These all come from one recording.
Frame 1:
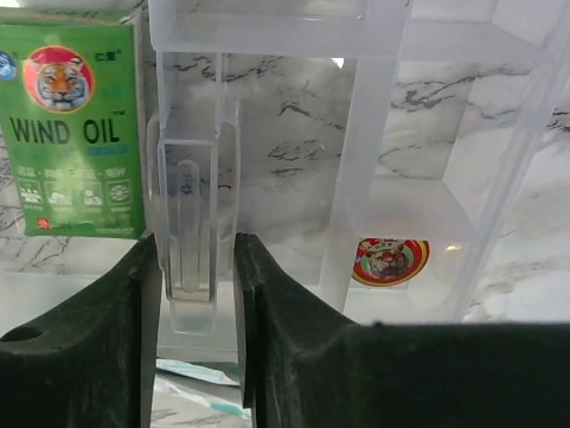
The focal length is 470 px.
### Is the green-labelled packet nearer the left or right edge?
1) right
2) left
2) left

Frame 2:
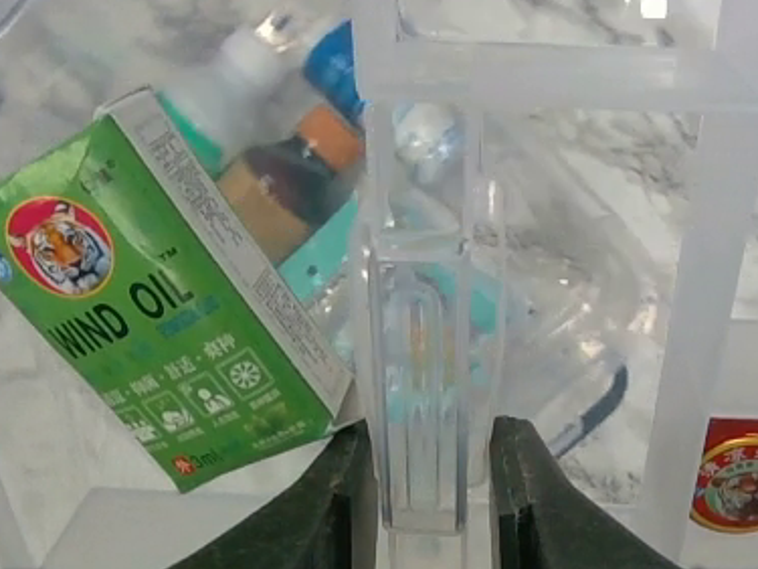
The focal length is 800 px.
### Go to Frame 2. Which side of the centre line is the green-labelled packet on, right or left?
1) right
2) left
2) left

